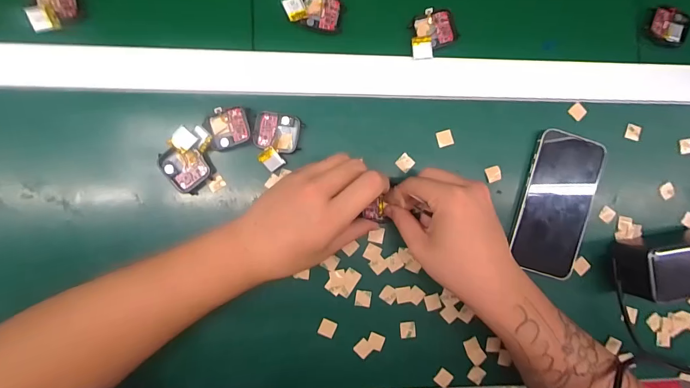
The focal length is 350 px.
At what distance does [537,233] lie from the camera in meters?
0.36

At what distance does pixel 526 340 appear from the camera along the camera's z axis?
282 mm

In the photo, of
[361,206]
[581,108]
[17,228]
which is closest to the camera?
[361,206]

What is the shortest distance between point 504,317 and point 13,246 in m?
0.44

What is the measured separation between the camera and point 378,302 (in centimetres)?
35.8

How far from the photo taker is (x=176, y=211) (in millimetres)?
338

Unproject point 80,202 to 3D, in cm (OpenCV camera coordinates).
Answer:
(-24.8, 0.8, 33.3)

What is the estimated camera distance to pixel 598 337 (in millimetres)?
385

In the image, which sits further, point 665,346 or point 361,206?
point 665,346

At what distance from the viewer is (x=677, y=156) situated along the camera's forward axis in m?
0.39

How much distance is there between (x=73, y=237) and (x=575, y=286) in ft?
1.69

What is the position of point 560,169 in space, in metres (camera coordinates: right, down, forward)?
(0.221, -0.025, 0.363)

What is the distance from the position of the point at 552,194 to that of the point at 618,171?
91mm

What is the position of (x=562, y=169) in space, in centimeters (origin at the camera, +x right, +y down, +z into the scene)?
(22.4, -2.5, 36.4)

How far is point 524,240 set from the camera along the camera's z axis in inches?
14.17

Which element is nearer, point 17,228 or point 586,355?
point 586,355

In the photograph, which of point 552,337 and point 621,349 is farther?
point 621,349

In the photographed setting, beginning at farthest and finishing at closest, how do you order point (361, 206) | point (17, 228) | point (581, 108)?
point (581, 108)
point (17, 228)
point (361, 206)

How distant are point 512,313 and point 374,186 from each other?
0.15 meters

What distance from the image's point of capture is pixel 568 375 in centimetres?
29.1

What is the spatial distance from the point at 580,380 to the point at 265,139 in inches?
13.48

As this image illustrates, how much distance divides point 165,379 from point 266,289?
0.12 metres

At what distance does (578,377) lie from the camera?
290 mm
